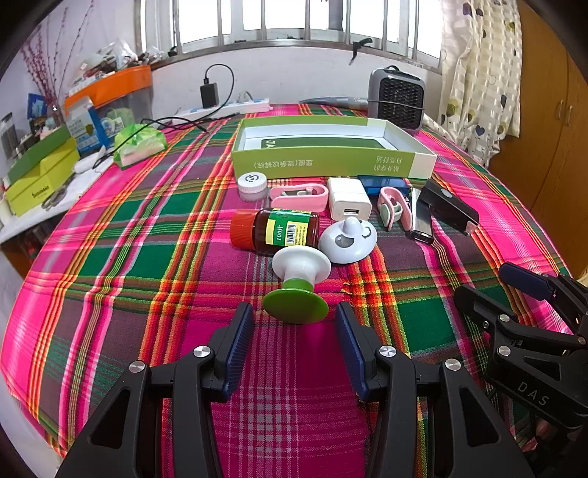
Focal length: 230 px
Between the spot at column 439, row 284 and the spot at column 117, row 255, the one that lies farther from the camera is the spot at column 117, row 255.
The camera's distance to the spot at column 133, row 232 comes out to 0.177 m.
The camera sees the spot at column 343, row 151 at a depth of 0.210 m.
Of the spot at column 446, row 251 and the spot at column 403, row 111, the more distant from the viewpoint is the spot at column 403, row 111.
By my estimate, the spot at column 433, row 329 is 0.114 m from the camera.
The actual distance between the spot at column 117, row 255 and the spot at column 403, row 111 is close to 0.482 m.
